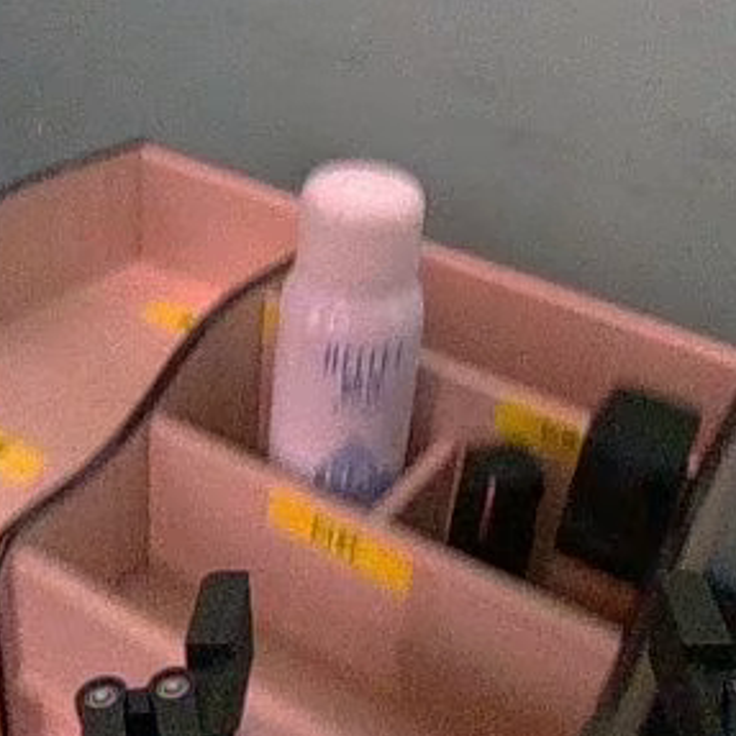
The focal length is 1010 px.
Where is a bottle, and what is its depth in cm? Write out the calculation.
Location: (352, 301)
Opposite edges: (332, 493), (367, 161)
Apparent size = √((367 - 332)² + (493 - 161)²) = 334 px
Actual size ≈ 10.1 cm
Distance from the camera = focal length · actual size / apparent size = 1010 · 10.1 / 334 = 30.5 cm
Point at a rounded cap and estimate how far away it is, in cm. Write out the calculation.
Location: (357, 206)
Opposite edges: (355, 287), (366, 161)
Apparent size = √((366 - 355)² + (287 - 161)²) = 126 px
Actual size ≈ 3.7 cm
Distance from the camera = focal length · actual size / apparent size = 1010 · 3.7 / 126 = 29.7 cm
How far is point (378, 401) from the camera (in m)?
0.298
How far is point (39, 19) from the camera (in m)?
0.577
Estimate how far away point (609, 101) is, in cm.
40.3
